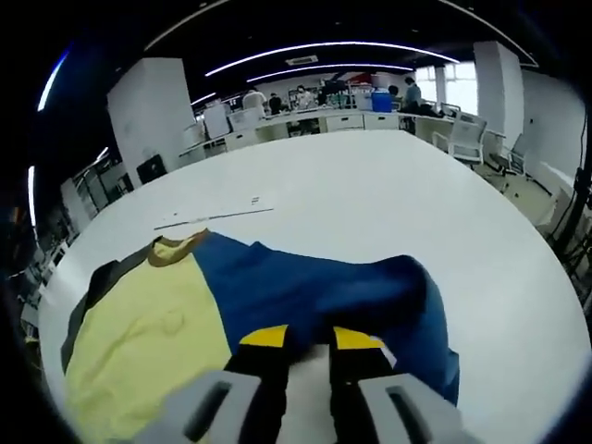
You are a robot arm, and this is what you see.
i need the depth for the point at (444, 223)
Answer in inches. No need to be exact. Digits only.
8
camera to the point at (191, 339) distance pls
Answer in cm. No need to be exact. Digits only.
13
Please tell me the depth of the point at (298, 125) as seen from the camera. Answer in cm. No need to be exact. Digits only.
398
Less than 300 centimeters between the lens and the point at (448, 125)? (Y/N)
Y
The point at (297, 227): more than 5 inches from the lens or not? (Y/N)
Y
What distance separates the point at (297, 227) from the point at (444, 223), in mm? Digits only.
194
